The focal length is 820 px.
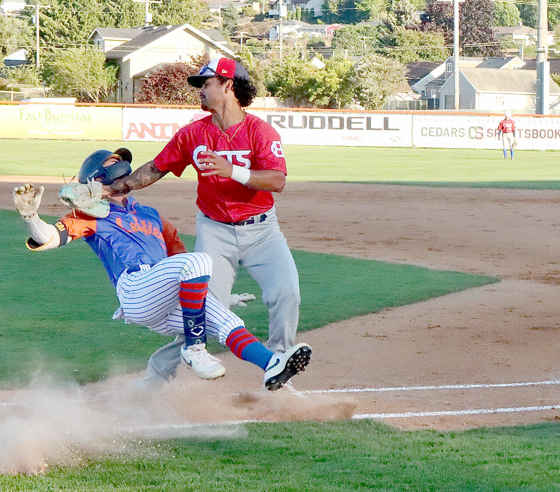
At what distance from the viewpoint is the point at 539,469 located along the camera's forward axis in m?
3.83

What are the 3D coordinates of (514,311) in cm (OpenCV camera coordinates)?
(228, 63, 795)

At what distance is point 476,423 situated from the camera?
4.70m

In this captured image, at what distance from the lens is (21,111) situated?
126ft

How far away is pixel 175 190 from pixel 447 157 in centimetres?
1564

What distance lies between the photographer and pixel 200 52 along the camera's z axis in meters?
73.2

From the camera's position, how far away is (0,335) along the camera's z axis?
674 centimetres

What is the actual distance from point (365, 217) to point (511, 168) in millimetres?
13172

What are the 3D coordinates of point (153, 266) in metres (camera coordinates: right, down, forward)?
(-0.69, 0.11, 4.47)

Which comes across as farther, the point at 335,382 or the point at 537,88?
the point at 537,88

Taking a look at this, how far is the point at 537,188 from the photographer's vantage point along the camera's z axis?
65.6ft

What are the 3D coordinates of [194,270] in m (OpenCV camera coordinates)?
(-0.44, 0.12, 4.19)

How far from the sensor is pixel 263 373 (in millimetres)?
5859

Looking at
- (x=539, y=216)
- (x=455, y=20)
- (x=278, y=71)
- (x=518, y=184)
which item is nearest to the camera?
(x=539, y=216)

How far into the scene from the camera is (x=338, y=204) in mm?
16812

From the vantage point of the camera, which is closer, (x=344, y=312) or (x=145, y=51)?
(x=344, y=312)

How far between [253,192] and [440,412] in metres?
1.73

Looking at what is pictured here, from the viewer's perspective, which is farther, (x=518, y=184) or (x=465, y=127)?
(x=465, y=127)

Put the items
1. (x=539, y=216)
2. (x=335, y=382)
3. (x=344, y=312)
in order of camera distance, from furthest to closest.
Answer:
(x=539, y=216) → (x=344, y=312) → (x=335, y=382)

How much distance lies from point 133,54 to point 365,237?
5926 centimetres

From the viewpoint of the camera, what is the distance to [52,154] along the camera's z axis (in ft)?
93.0

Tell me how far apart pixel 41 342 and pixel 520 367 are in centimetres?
368

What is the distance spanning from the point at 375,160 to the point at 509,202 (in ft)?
43.4
